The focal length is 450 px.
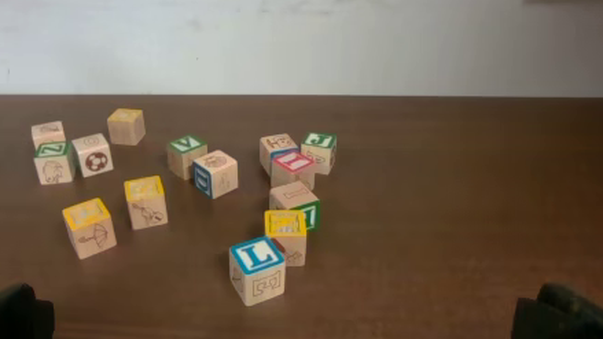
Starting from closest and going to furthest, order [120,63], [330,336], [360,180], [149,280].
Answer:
[330,336], [149,280], [360,180], [120,63]

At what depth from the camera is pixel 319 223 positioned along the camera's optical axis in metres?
0.388

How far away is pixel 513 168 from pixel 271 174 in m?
0.258

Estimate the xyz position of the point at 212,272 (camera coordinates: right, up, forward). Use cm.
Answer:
(-6.7, -7.7, 33.1)

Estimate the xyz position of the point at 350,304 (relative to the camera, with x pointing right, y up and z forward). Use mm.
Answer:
(33, -92, 316)

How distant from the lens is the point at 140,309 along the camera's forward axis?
29.8cm

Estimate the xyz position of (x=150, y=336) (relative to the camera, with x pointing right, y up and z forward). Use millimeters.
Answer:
(-96, -107, 280)

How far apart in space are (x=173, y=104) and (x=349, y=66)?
24.6cm

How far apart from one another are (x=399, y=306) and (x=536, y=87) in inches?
19.03

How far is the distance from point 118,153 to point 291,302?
0.271 meters

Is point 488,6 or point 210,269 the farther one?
point 488,6

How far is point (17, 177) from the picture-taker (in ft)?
1.379

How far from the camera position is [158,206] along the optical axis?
0.366m

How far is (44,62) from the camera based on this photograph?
1.884 feet

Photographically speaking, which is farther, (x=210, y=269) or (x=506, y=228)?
(x=506, y=228)

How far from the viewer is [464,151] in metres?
0.512

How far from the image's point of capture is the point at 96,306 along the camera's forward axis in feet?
0.972

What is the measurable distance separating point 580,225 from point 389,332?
0.221 meters

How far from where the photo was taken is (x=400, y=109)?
0.606 m

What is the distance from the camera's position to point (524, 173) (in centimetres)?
47.8

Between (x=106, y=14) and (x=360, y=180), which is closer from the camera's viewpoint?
(x=360, y=180)

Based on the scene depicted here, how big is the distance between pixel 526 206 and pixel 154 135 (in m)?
0.393

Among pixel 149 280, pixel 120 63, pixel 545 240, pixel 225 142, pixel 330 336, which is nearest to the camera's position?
pixel 330 336
